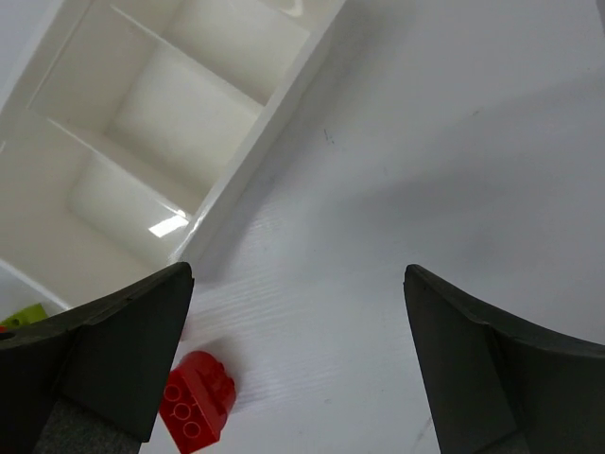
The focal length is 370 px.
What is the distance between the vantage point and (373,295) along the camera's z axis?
315 mm

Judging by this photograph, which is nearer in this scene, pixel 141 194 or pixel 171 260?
pixel 171 260

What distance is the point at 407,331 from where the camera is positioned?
31.6 centimetres

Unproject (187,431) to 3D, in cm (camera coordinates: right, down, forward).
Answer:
(-9.3, 15.6, 27.6)

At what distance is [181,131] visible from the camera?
306mm

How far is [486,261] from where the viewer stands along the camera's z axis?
12.16 inches

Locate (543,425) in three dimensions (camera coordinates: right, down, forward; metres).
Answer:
(0.040, 0.035, 0.063)

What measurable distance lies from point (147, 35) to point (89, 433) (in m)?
0.29

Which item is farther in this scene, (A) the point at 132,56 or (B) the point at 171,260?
(A) the point at 132,56

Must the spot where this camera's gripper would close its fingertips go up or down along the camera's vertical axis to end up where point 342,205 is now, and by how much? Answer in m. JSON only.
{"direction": "up", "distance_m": 0.034}

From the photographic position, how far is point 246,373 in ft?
1.06

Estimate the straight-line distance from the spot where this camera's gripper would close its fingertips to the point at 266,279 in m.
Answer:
0.17

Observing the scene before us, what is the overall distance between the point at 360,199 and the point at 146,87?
0.20 m

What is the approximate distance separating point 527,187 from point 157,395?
1.000ft

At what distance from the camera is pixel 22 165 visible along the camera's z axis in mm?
256

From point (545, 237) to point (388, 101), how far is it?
172 millimetres

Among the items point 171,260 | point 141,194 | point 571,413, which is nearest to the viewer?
point 571,413

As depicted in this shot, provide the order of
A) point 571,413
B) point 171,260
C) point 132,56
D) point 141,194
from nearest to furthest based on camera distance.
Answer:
point 571,413
point 171,260
point 132,56
point 141,194

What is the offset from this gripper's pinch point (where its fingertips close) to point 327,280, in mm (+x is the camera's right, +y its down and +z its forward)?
(20, 28, 166)

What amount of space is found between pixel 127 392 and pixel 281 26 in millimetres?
285

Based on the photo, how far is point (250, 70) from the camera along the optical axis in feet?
0.98

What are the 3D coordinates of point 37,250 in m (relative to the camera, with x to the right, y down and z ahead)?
(-0.191, 0.018, 0.256)

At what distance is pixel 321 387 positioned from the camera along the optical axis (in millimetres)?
323

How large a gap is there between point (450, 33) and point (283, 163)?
17.0 cm

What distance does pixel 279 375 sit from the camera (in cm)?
32.4

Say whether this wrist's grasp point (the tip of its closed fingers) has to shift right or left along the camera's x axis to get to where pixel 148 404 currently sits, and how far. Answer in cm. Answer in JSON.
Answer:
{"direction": "left", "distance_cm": 4.4}

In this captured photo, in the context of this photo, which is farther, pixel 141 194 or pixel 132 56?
pixel 141 194
